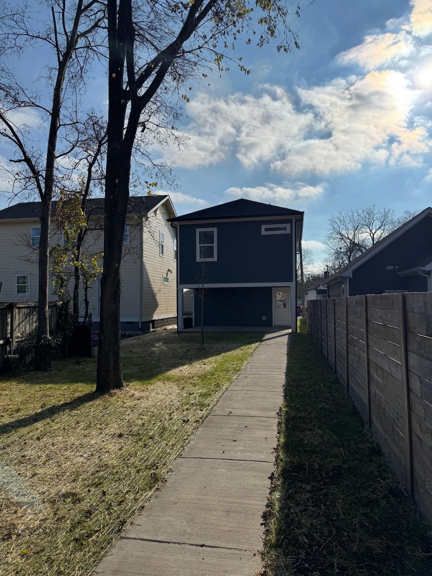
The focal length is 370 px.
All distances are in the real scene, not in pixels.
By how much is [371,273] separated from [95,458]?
54.4ft

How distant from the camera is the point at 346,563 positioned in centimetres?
226

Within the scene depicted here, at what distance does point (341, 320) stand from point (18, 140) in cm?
806

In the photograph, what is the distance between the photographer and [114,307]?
659 centimetres

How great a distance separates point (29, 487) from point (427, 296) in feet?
12.0

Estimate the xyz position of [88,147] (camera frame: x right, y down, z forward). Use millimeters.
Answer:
(-3656, -4050, 10594)

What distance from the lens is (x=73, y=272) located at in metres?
11.7

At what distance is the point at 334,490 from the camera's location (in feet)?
10.2

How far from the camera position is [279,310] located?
60.7 feet

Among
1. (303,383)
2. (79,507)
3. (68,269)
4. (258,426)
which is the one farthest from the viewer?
(68,269)

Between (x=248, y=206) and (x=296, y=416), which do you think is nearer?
(x=296, y=416)

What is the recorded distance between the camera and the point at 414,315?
271 centimetres

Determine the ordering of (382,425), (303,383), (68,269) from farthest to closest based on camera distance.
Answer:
(68,269) > (303,383) > (382,425)

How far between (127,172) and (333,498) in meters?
6.02

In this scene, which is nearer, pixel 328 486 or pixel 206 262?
pixel 328 486

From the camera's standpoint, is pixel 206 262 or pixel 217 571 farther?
pixel 206 262

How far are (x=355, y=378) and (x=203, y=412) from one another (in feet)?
7.37

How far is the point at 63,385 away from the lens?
7.31m

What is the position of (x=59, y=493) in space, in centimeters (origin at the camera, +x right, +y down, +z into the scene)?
(-136, 179, 321)

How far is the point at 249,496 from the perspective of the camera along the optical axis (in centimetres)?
306

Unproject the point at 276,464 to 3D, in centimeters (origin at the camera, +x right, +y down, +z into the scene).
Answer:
(60, 174, 364)

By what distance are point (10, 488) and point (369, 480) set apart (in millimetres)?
3214

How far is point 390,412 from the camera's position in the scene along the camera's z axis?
343cm
